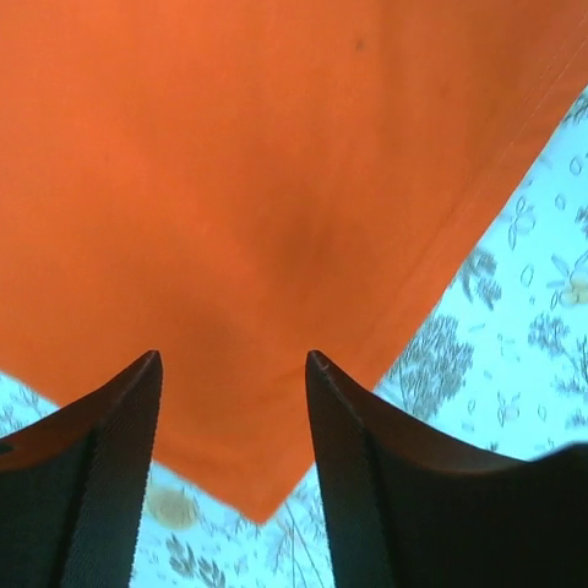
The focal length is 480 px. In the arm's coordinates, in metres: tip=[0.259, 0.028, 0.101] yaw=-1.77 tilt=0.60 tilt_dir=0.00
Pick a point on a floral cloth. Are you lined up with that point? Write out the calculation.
Floral cloth: pixel (515, 366)
Where the gripper would land, going straight down: (259, 286)
Error right in the picture ~ 0.123 m
Error up in the picture ~ -0.035 m
Picture right, in the arm's axes = (cos(yaw), sin(yaw)) = (cos(-1.77), sin(-1.77)) = (-0.198, -0.980)
Picture up, in the arm's axes = (-sin(yaw), cos(yaw)) = (0.980, -0.198)
Move = error right * picture right + error up * picture up = 0.123 * (-0.198, -0.980) + (-0.035) * (0.980, -0.198) = (-0.059, -0.114) m
New position = tip + move = (0.259, 0.028) + (-0.059, -0.114) = (0.200, -0.086) m
Distance to move = sqrt((-0.059)**2 + (-0.114)**2) = 0.128 m
Lined up (within 0.02 m)? 0.128 >= 0.02, so no
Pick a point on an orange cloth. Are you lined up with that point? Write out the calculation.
Orange cloth: pixel (229, 186)
Where the gripper would land, going straight down: (259, 286)
Error right in the picture ~ -0.015 m
Error up in the picture ~ 0.047 m
Picture right, in the arm's axes = (cos(yaw), sin(yaw)) = (cos(-1.77), sin(-1.77)) = (-0.198, -0.980)
Picture up, in the arm's axes = (-sin(yaw), cos(yaw)) = (0.980, -0.198)
Move = error right * picture right + error up * picture up = -0.015 * (-0.198, -0.980) + 0.047 * (0.980, -0.198) = (0.049, 0.005) m
New position = tip + move = (0.259, 0.028) + (0.049, 0.005) = (0.308, 0.033) m
Distance to move = sqrt(0.049**2 + 0.005**2) = 0.049 m
Lined up (within 0.02 m)? 0.049 >= 0.02, so no
